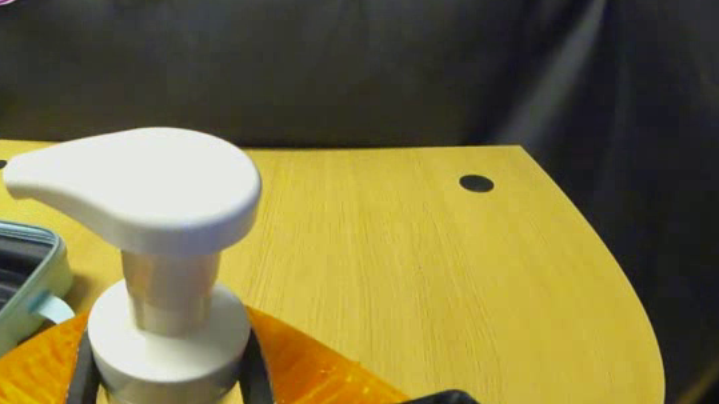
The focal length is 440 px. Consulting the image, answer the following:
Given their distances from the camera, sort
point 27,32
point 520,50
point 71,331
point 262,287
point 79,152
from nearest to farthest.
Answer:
point 79,152, point 71,331, point 262,287, point 27,32, point 520,50

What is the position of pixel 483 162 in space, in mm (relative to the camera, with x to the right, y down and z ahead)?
(232, -69, 760)

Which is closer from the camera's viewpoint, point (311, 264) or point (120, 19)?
point (311, 264)

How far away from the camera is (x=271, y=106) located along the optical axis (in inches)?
28.10

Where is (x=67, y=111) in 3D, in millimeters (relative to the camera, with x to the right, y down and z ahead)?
(-537, -186, 640)

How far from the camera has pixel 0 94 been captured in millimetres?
580

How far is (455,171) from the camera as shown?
72.1cm

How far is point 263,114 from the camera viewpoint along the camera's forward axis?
0.72 meters

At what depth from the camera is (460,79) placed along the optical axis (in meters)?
0.75

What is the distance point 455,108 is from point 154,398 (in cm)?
76.0

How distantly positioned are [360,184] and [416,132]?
0.662ft

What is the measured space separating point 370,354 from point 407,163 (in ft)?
1.40

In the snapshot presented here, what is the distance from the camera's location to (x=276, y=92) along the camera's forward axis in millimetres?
702

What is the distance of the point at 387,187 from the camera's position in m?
0.66

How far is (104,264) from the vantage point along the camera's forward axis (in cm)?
42.7

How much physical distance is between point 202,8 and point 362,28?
0.27 m

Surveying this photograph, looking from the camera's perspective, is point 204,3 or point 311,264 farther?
point 204,3

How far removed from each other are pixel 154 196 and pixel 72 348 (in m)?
0.07

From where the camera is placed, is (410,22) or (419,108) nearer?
(410,22)

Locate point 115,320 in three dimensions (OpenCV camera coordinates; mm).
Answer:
(-63, 41, 102)

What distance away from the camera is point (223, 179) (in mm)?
80

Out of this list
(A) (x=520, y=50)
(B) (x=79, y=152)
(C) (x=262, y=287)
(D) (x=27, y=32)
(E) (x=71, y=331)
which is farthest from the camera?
(A) (x=520, y=50)

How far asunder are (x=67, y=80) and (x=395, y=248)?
0.65 metres
